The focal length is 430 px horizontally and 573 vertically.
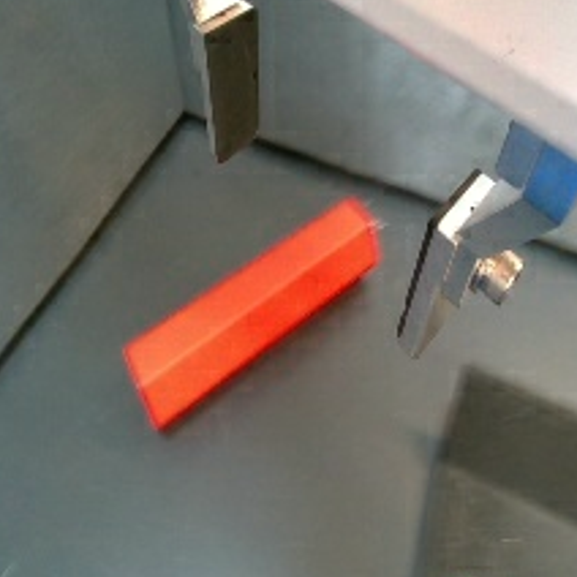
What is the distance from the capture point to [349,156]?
0.331 metres

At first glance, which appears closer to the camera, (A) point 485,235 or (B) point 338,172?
(A) point 485,235

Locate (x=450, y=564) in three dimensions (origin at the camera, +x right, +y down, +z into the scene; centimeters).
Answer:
(7.6, 9.7, 19.5)

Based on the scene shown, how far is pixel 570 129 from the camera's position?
0.205 feet

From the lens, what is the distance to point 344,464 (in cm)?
22.6

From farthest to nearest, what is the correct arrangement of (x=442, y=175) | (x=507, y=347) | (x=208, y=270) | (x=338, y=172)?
(x=338, y=172), (x=442, y=175), (x=208, y=270), (x=507, y=347)

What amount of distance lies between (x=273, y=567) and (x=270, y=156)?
0.771 feet

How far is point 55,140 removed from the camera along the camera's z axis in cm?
28.7

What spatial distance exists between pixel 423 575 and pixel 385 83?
0.817 feet

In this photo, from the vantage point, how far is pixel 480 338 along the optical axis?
264mm

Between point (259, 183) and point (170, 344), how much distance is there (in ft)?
0.485

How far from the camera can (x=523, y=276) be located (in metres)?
0.290

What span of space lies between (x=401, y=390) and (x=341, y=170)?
14.9 cm

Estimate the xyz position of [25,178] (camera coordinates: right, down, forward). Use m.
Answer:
(-0.168, -0.053, 0.272)

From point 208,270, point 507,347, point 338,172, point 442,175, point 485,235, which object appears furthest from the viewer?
point 338,172

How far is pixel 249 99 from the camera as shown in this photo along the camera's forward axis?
14.3cm

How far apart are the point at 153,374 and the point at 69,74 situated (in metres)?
0.191

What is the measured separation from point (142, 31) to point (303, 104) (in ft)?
0.452

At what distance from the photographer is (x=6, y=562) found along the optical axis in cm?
20.1

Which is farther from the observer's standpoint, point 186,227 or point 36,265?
point 186,227

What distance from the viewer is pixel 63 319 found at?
0.271 metres

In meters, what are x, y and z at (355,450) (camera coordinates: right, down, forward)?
(0.036, 0.066, 0.229)

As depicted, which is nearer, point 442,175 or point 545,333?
point 545,333
